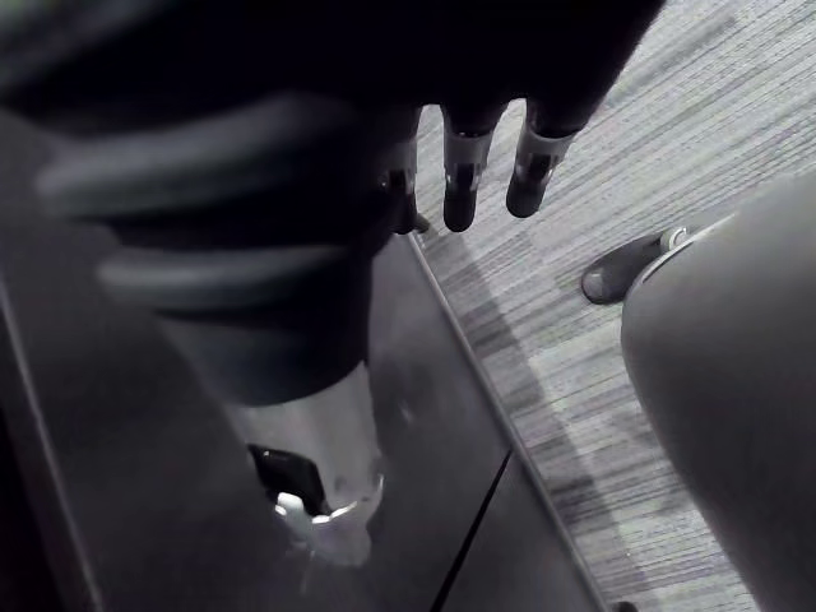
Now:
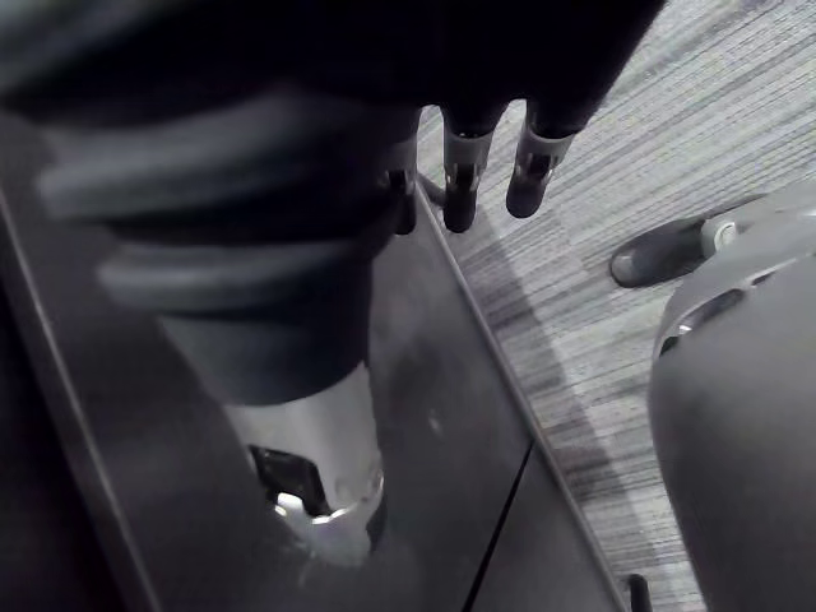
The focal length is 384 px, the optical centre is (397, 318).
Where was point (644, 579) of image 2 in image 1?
[635, 607]
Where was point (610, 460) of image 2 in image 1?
[592, 480]
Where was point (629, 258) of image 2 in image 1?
[598, 275]
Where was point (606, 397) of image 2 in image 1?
[585, 413]
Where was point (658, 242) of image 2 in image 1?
[625, 260]
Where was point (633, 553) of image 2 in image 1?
[621, 579]
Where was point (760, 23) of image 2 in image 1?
[706, 59]
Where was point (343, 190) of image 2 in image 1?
on the gripper
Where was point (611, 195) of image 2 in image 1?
[578, 217]
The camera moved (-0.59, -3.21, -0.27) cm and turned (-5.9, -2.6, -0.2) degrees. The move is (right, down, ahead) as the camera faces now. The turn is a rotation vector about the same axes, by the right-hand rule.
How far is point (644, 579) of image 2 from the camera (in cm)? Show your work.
Same point in image 1: (635, 607)
Lens distortion: small
With the camera's turn undone = (635, 607) rotated by (5.9, 2.6, 0.2) degrees = (641, 557)
Disparity in y = 557 - 579 = -22 px
Pixels from centre = 557 - 318 = 239 px
Depth = (focal length · move down - pixels from centre · move ahead) / disparity = (384 · (-3.21) - 239 · (-0.27)) / (-22) = (-1232.64 - (-64.53)) / (-22) = -1168.11 / (-22) = 53.1 cm
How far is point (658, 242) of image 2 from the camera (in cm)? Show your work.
Same point in image 1: (625, 260)
Lens distortion: small
With the camera's turn undone = (625, 260) rotated by (5.9, 2.6, 0.2) degrees = (655, 217)
Disparity in y = 217 - 242 = -25 px
Pixels from centre = 217 - 318 = -101 px
Depth = (focal length · move down - pixels from centre · move ahead) / disparity = (384 · (-3.21) - (-101) · (-0.27)) / (-25) = (-1232.64 - 27.27) / (-25) = -1259.91 / (-25) = 50.4 cm
